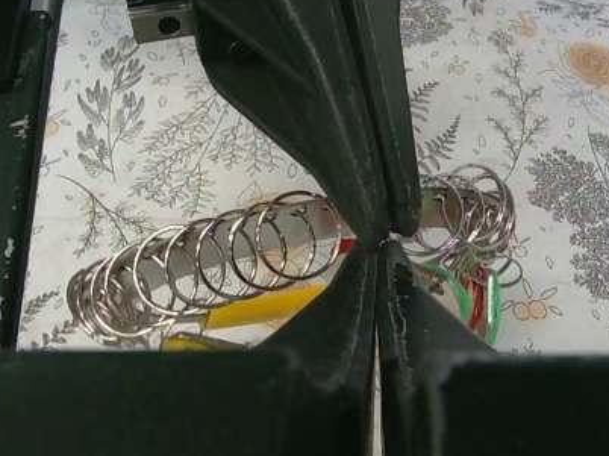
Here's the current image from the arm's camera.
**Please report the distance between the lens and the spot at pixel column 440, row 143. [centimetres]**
Around 32.6 centimetres.

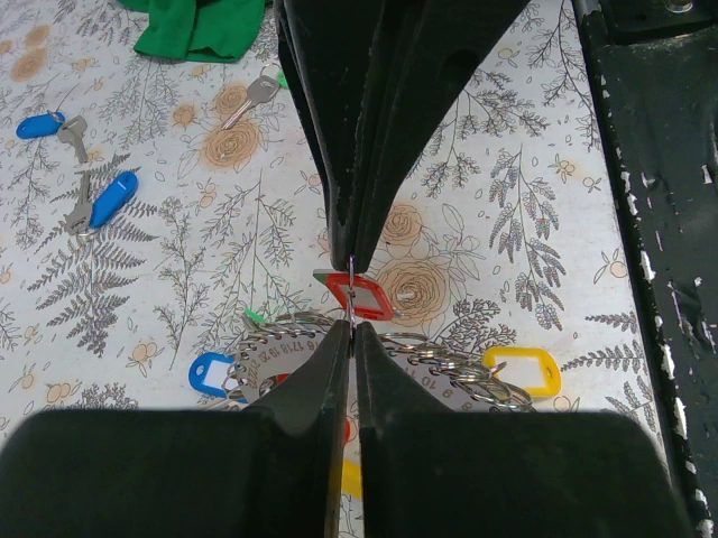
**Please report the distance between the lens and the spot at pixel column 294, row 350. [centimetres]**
Around 16.9 centimetres.

